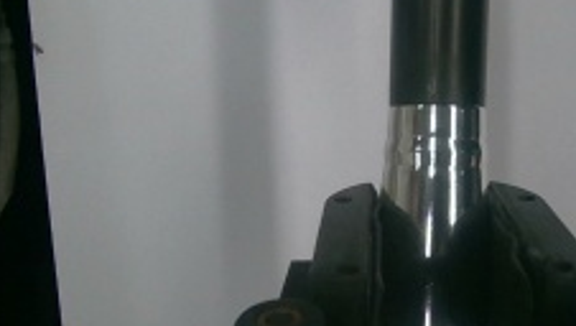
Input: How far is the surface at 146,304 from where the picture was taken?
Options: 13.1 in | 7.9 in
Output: 7.9 in
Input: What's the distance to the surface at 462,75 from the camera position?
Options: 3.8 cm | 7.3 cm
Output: 7.3 cm
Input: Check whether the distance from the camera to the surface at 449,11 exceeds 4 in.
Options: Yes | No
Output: No
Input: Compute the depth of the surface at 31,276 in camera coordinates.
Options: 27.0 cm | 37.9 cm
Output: 27.0 cm
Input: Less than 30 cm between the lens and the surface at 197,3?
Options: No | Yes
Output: Yes
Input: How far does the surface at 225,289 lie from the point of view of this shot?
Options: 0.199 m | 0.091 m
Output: 0.199 m
